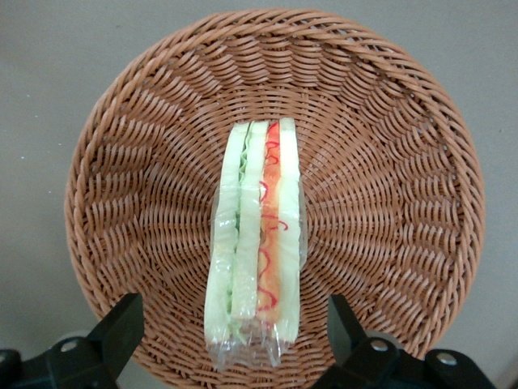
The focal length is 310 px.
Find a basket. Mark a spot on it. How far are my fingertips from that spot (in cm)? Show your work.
Where the fingertips would meet: pixel (237, 299), depth ≈ 16.3 cm
Basket: pixel (391, 172), depth ≈ 25.1 cm
Forward = object depth - fingertip depth = 25.1 - 16.3 = 8.8 cm
Right of the fingertips ≈ 11.6 cm
Down from the fingertips ≈ -7.4 cm
Straight-line distance = √(forward² + right² + down²) = √(8.8² + 11.6² + (-7.4)²) = 16.3 cm
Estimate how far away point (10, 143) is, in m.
0.271
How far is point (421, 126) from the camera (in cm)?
21.2
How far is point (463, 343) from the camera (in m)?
0.289
